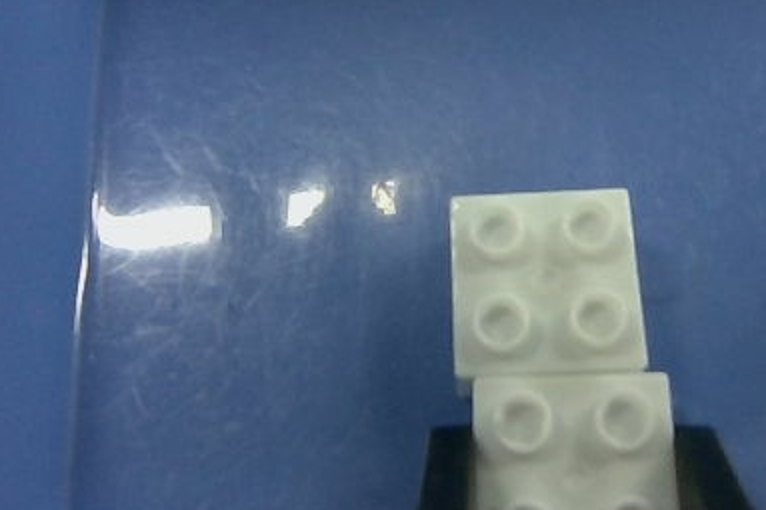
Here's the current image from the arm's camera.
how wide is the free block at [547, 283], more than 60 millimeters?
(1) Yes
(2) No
(2) No
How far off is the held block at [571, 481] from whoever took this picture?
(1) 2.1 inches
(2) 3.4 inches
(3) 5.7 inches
(3) 5.7 inches
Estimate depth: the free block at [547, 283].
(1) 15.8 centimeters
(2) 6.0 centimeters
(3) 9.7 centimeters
(1) 15.8 centimeters
